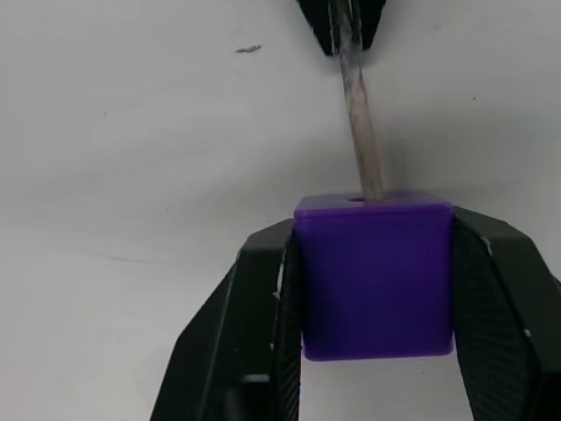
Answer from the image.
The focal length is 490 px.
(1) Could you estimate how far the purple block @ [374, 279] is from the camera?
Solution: Roughly 0.085 m
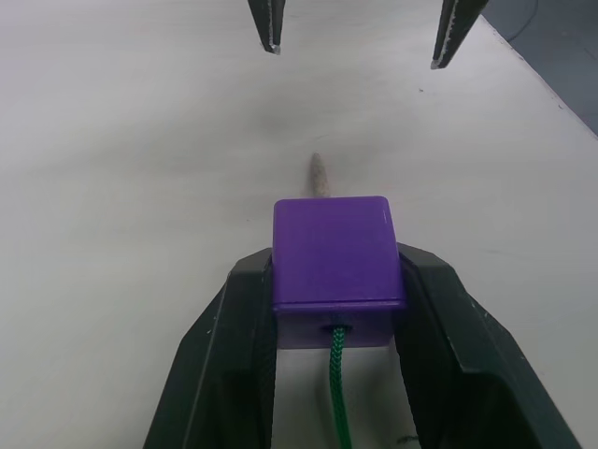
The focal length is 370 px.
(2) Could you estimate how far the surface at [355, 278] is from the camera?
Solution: Roughly 0.079 m
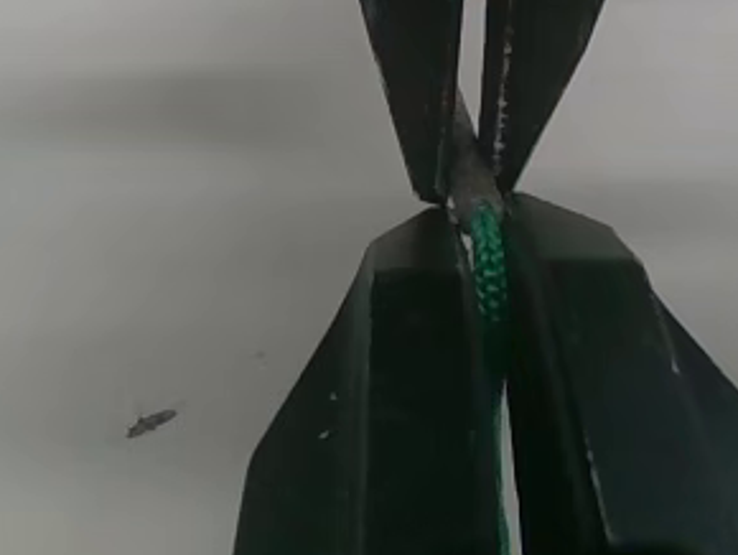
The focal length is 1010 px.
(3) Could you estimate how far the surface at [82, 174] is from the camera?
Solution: Roughly 0.180 m
